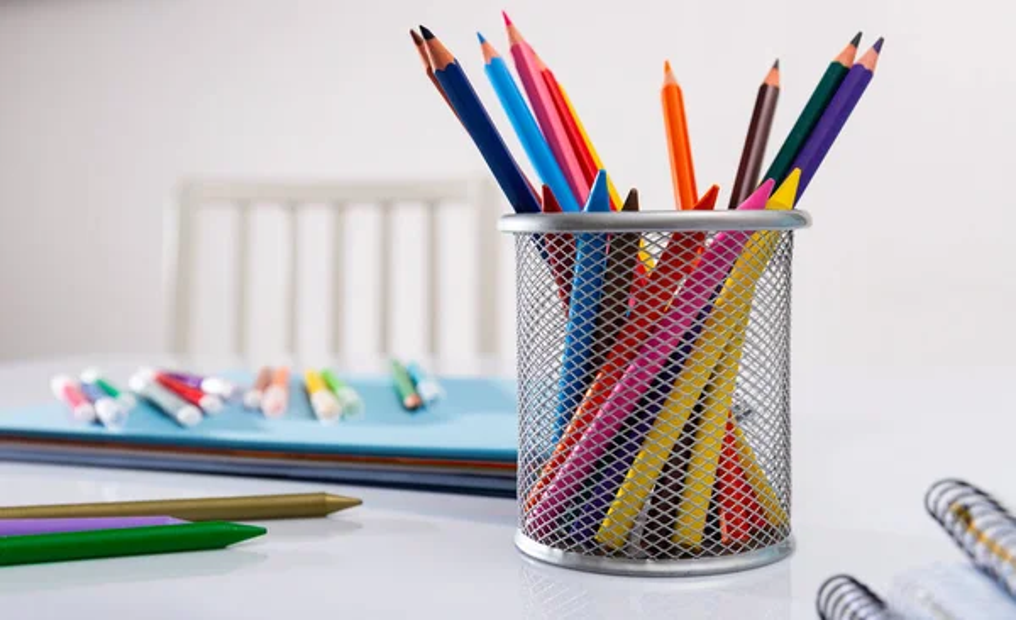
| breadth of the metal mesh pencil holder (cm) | 9.9 |
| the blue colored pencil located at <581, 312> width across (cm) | 0.8 |
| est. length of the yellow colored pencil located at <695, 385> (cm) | 11.4 |
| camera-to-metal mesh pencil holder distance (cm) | 50.1 |
